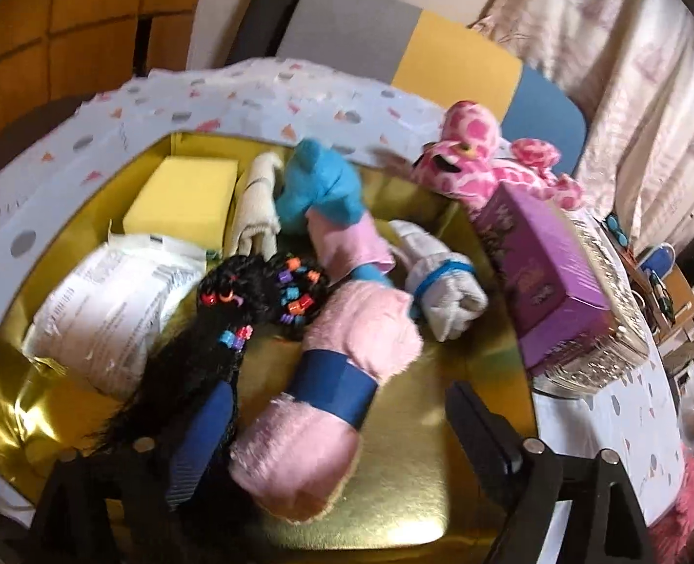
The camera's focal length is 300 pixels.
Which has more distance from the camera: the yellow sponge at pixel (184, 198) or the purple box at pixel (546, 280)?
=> the yellow sponge
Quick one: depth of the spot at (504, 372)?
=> about 163 mm
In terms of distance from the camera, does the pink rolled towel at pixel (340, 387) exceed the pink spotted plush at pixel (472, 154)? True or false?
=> false
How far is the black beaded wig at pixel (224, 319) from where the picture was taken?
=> about 131 mm
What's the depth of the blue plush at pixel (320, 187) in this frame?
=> about 196 mm
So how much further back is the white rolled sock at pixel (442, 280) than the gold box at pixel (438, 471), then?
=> about 43 mm
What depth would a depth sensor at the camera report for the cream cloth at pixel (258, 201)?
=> about 181 mm
